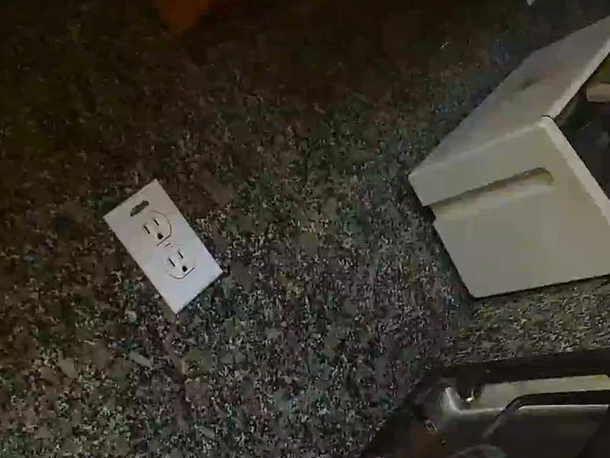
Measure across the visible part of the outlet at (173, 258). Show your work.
True size ≈ 11.1 cm
Opposite edges: (129, 198), (198, 293)
Apparent size = √((198 - 129)² + (293 - 198)²) = 117 px
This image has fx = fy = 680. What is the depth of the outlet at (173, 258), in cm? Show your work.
Distance from the camera = focal length × true size / apparent size = 680 × 11.1 / 117 = 64.5 cm
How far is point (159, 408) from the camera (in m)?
0.620
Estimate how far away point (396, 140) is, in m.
0.824
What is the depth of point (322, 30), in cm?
78.2
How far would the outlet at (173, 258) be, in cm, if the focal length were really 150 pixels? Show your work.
Distance from the camera = focal length × true size / apparent size = 150 × 11.1 / 117 = 14.2 cm
